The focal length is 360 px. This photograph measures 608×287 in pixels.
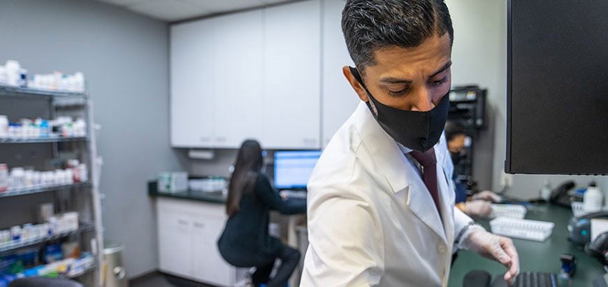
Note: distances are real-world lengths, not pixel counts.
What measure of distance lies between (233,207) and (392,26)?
6.53 ft

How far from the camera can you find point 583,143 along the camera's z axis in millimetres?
486

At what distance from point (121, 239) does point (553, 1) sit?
349 cm

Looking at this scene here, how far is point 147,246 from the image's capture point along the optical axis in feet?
11.1

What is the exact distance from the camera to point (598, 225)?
1.29 meters

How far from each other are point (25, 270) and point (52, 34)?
1.68m

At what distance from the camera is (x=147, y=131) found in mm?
3406

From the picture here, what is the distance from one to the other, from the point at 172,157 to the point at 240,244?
67.0 inches

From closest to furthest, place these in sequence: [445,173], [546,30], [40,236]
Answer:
[546,30] → [445,173] → [40,236]

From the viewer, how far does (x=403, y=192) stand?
2.59ft

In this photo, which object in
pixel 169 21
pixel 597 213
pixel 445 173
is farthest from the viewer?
pixel 169 21

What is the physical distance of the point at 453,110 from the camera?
2.54 m

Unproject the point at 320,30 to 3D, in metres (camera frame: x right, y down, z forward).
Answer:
(0.13, -0.90, 2.85)

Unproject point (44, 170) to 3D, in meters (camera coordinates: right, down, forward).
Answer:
(-1.89, 0.20, 2.60)

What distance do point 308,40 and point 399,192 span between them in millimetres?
2344

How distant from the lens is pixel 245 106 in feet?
10.6

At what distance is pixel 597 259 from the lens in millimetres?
1203

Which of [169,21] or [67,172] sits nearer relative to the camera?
[67,172]

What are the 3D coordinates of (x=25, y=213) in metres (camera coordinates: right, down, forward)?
(-1.99, 0.50, 2.55)

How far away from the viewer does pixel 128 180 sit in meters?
3.23

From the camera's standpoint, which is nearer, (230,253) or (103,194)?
(230,253)

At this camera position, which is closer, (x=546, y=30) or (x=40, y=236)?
(x=546, y=30)

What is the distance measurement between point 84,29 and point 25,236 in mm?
1630
